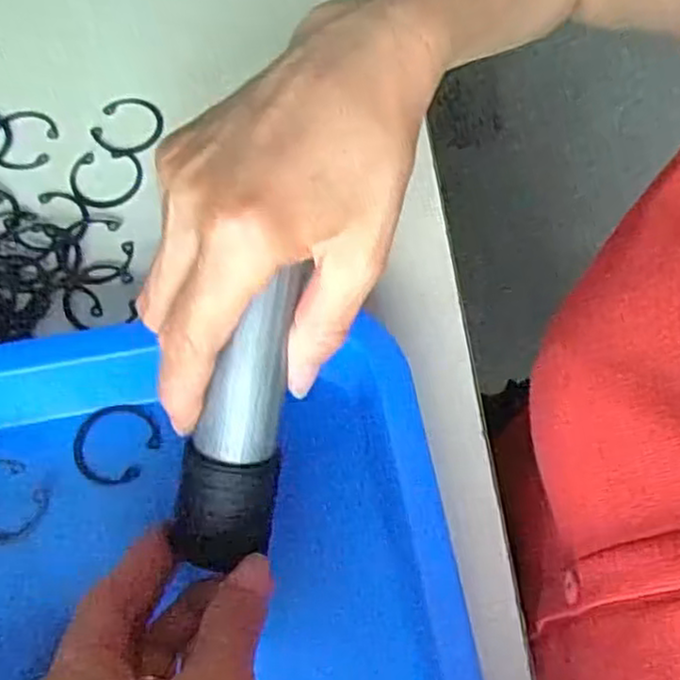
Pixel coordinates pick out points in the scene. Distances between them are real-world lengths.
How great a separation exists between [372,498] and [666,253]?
0.537 feet

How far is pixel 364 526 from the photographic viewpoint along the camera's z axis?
0.32m

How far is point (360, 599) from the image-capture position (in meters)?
0.31

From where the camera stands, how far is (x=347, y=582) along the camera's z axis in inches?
12.24

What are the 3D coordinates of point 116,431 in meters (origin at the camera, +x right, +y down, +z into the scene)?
(-0.100, 0.041, 0.321)

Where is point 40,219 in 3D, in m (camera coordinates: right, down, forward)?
(-0.148, -0.059, 0.367)

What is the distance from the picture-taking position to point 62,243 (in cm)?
35.8

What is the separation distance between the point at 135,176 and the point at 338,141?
18.3 centimetres

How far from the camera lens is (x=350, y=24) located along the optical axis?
0.798ft

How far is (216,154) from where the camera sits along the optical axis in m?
0.23

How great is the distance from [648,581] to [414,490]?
0.450ft

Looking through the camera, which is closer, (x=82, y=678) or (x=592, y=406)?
(x=82, y=678)

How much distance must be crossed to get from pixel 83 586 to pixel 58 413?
0.08m

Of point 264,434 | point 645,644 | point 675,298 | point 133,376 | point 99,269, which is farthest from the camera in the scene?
point 99,269

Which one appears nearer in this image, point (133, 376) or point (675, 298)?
point (675, 298)

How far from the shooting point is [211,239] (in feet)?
0.72

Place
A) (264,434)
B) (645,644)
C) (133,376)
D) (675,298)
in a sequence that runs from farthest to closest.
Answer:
(133,376), (264,434), (675,298), (645,644)

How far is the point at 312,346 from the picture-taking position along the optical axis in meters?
0.25

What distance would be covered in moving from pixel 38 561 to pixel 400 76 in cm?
24.1

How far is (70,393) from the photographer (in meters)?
0.31

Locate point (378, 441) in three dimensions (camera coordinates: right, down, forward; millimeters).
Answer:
(17, 46, 319)

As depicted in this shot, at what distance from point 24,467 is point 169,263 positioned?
0.439ft

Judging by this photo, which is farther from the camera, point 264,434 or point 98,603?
point 264,434
